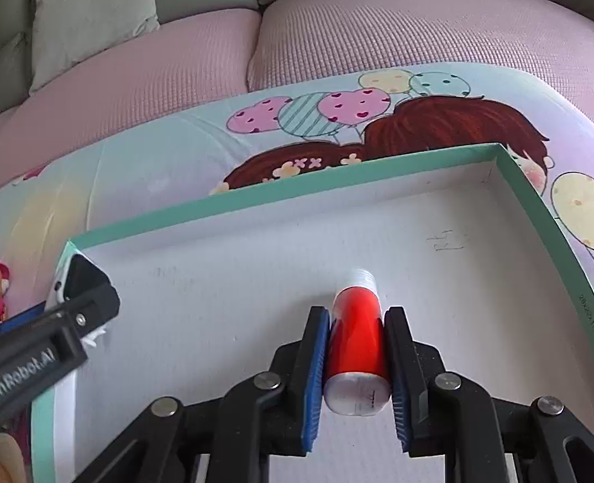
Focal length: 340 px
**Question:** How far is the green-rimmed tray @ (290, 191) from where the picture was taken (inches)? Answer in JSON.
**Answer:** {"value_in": 7.8}

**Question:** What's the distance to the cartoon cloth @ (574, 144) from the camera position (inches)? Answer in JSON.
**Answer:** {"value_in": 7.7}

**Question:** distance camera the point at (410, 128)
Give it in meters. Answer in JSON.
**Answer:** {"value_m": 0.237}

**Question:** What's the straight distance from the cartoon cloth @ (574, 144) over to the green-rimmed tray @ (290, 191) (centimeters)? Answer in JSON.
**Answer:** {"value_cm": 22.7}

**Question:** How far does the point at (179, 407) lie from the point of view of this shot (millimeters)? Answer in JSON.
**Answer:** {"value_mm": 73}

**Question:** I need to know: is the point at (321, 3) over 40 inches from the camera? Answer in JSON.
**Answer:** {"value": false}

